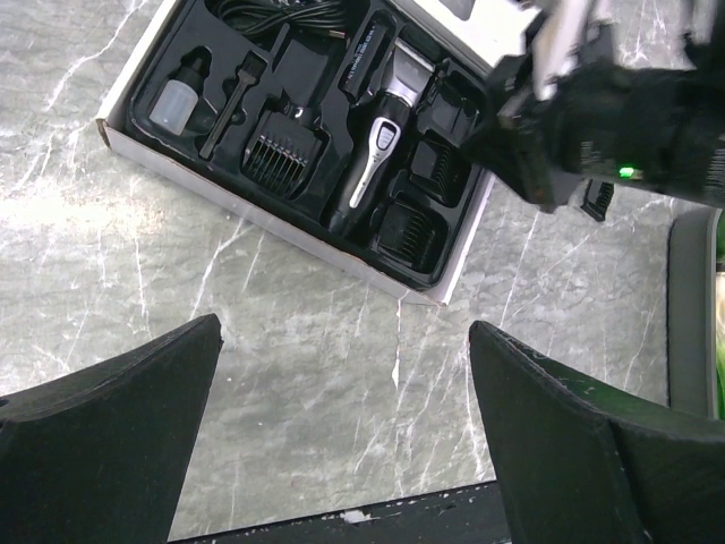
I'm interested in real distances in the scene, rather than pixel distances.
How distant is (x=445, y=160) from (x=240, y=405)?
0.261 m

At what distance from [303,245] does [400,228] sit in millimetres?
79

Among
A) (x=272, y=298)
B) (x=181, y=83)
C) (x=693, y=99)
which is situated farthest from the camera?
(x=272, y=298)

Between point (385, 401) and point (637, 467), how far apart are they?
0.355 m

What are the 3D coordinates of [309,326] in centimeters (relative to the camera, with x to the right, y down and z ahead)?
(-4.3, 4.4, 37.3)

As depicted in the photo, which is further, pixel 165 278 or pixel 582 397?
pixel 165 278

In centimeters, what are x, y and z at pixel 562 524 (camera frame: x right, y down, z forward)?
(3.8, 4.6, 8.2)

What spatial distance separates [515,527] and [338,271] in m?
0.293

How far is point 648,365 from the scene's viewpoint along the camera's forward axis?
56.3cm

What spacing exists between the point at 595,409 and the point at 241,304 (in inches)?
12.02

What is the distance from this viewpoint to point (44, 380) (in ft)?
0.965

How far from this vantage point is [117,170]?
31.3cm

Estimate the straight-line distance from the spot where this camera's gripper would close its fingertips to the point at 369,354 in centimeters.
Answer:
25.3

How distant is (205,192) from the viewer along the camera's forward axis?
0.318m

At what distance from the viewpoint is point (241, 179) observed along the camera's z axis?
29.7 cm

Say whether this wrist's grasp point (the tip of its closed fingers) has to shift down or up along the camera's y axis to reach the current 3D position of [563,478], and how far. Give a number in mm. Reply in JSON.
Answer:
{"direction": "down", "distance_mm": 20}

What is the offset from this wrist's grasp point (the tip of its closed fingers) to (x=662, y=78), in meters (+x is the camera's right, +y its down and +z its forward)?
(0.144, -0.108, 0.052)

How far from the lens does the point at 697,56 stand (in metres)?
0.176

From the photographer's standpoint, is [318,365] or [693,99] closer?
[693,99]

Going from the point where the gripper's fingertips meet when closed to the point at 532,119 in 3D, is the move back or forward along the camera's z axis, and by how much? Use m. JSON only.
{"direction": "forward", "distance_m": 0.070}

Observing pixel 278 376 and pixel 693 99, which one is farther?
pixel 278 376

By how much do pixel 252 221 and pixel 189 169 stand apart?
0.235 feet

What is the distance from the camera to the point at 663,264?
0.580 metres

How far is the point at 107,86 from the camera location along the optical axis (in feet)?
1.021

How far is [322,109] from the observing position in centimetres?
32.8

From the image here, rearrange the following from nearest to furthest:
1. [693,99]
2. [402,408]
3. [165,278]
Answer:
[693,99] < [165,278] < [402,408]

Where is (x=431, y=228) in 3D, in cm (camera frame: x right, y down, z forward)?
(5.8, -3.9, 36.9)
